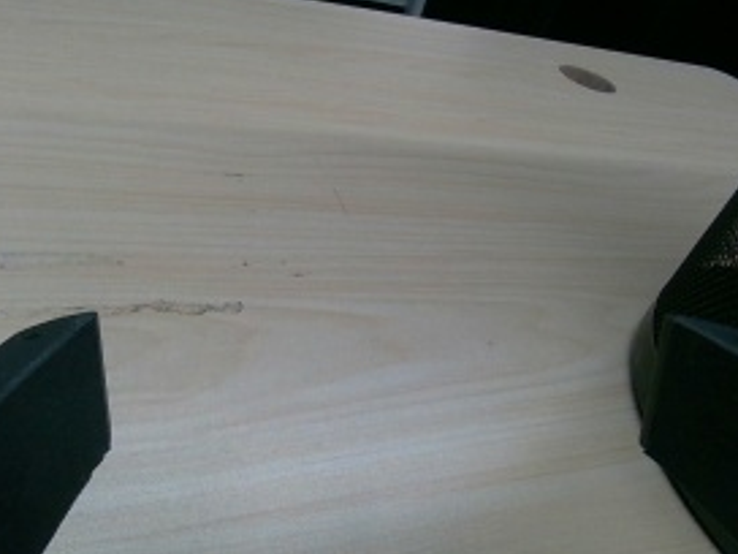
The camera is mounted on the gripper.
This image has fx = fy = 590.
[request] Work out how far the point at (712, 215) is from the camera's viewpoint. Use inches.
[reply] 14.2 inches
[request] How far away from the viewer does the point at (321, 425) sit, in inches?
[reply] 6.8 inches
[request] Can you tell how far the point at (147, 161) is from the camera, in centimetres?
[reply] 24.7 centimetres
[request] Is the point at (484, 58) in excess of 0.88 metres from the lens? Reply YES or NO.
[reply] NO
